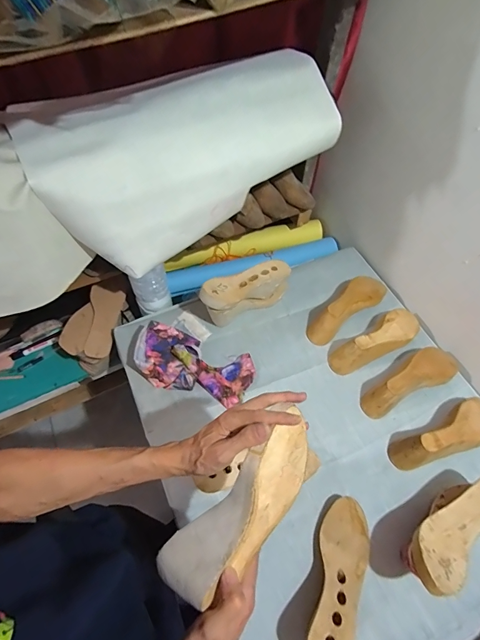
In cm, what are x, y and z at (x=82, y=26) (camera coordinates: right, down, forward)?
(-20.5, -38.3, 47.0)

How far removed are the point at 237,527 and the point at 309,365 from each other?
0.482 metres

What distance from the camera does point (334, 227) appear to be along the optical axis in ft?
3.724

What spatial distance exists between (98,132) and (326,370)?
2.171 feet

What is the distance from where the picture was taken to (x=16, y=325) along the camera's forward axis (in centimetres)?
100.8

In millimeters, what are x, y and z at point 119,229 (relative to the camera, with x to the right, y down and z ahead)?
(-228, -170, 679)

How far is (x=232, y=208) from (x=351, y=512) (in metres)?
0.641

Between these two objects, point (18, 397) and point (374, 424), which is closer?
point (374, 424)

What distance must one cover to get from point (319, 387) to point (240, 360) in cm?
18.6

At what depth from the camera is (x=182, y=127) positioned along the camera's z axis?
2.111 ft

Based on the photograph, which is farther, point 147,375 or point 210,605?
point 147,375

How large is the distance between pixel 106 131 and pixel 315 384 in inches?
25.50

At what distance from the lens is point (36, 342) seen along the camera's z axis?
99.4cm

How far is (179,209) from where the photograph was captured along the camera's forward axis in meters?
0.709

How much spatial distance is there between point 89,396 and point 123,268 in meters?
0.823

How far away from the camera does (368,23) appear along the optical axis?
29.37 inches

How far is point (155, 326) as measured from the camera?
0.773 meters

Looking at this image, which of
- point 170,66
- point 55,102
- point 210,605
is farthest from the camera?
point 170,66

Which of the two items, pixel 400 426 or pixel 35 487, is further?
pixel 400 426

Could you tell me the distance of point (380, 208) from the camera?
0.940 m

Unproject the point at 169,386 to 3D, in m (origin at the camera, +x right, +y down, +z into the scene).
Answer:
(-0.152, 0.144, 0.779)

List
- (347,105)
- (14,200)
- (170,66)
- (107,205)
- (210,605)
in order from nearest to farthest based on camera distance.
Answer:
(210,605), (14,200), (107,205), (170,66), (347,105)

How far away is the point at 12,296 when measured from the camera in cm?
66.2
